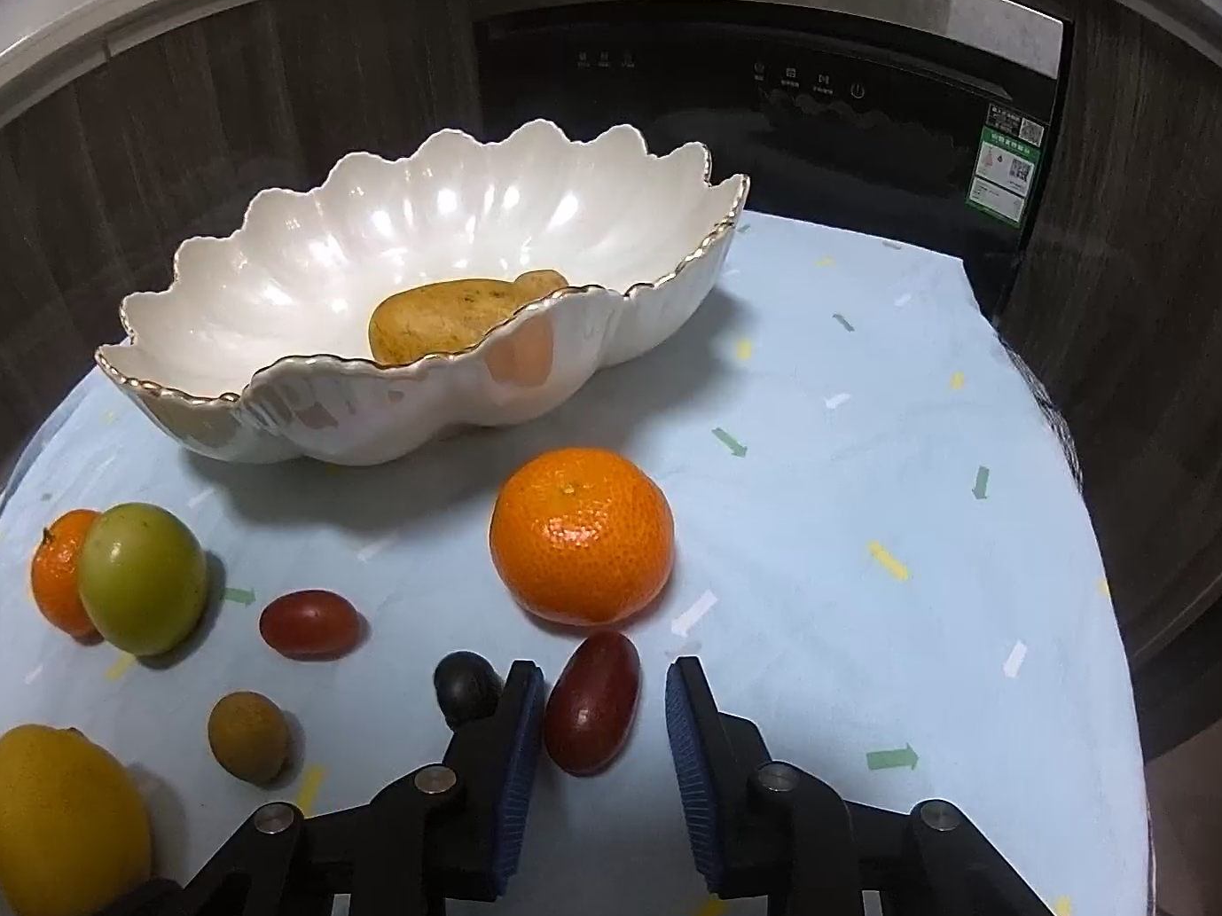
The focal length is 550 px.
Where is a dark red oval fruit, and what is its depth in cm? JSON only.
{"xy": [592, 699], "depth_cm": 11.0}
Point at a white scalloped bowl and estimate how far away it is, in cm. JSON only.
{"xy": [252, 359], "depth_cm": 21.4}
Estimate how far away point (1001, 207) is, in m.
0.25
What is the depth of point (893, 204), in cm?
31.7
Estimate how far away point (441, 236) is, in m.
0.28
